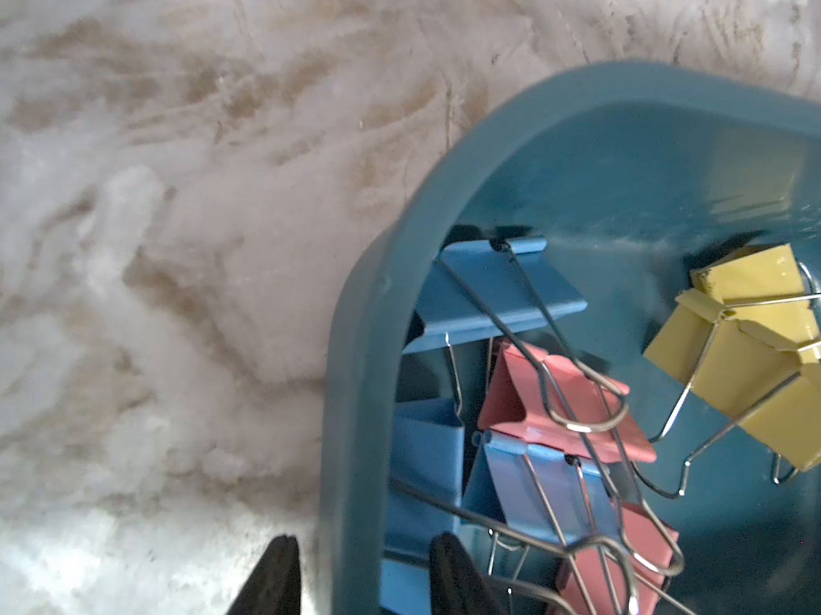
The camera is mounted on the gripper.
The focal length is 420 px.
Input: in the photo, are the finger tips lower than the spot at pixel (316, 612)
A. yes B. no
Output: B
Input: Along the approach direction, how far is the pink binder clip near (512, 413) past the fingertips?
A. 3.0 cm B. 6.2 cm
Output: A
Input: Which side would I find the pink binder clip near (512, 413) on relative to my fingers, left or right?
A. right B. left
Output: A
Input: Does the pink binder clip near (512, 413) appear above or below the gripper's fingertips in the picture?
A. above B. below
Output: A
